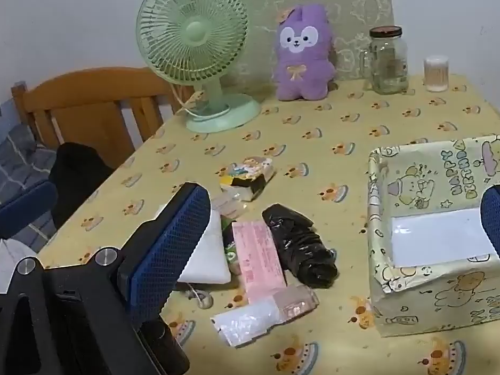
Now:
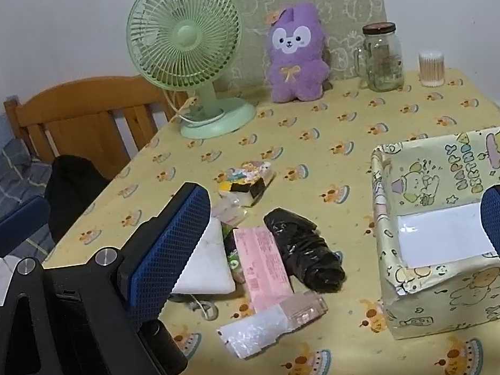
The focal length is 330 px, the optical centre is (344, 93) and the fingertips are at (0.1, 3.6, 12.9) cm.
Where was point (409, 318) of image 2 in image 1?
[394, 316]
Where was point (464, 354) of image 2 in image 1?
[447, 355]
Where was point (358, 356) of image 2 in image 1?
[345, 350]
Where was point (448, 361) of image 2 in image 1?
[431, 361]
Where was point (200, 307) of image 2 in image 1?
[196, 296]
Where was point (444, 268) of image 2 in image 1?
[429, 269]
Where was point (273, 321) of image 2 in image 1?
[266, 312]
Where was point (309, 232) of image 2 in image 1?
[306, 229]
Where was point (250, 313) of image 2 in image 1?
[243, 304]
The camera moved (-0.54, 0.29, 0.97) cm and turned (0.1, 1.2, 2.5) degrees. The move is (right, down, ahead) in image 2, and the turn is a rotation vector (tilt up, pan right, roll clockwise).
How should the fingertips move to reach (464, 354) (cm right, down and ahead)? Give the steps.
In image 1: (447, 355)
Lens distortion: too large to triangulate
Depth by eye ≈ 17.7 cm
Right of the camera ≈ 9.0 cm
Down from the camera ≈ 19.6 cm
From the fingertips = (right, down, depth) - fingertips = (9.0, 19.6, 17.7) - (0.1, 3.6, 12.9) = (8.9, 16.0, 4.8) cm
If I closed now, would that point be between the fingertips? no
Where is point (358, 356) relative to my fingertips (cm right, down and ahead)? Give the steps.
In image 1: (345, 350)
Lens distortion: too large to triangulate
Depth by eye ≈ 19.4 cm
Right of the camera ≈ 1.1 cm
Down from the camera ≈ 20.3 cm
From the fingertips = (right, down, depth) - fingertips = (1.1, 20.3, 19.4) - (0.1, 3.6, 12.9) = (1.0, 16.7, 6.5) cm
If I closed now, would that point be between the fingertips? no
